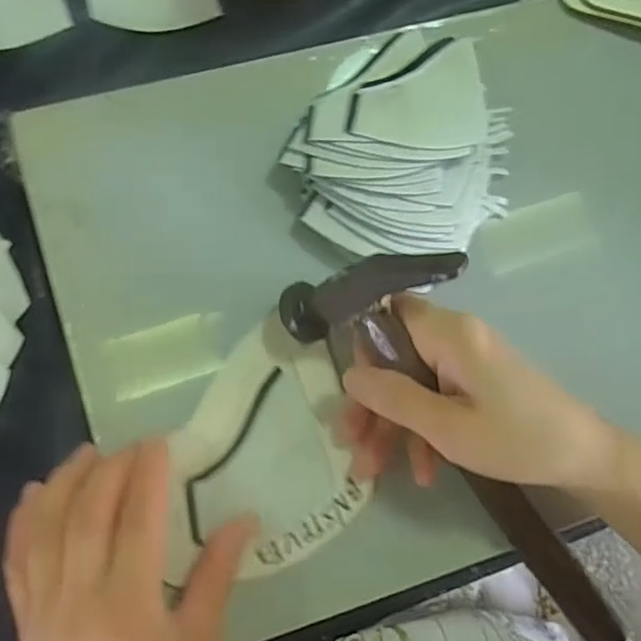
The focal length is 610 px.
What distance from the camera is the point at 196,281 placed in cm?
33.2

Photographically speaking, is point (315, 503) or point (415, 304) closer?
point (415, 304)

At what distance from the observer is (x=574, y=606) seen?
1.062ft

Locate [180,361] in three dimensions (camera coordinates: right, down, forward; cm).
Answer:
(-7.4, 2.1, 32.6)

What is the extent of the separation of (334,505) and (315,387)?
6.0 cm

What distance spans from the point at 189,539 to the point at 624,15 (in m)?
0.37

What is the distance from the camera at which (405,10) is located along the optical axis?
35.4cm

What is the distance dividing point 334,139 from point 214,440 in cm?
16.0

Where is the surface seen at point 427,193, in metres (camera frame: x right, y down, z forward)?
(0.053, -0.064, 0.300)

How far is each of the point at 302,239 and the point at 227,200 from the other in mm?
49

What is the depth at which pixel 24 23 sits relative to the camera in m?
0.32

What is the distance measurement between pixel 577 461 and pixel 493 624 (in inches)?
5.44

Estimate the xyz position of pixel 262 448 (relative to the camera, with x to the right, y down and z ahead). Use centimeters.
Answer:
(-2.9, 6.4, 31.4)

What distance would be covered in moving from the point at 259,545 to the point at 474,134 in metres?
0.23

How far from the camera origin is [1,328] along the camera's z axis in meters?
0.31

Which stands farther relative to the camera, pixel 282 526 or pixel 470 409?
pixel 282 526

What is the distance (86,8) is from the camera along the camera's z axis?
0.32 metres

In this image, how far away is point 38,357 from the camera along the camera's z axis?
32.0 cm

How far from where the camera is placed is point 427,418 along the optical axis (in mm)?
271

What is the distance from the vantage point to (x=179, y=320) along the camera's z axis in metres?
0.33

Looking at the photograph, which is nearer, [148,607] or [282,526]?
[148,607]
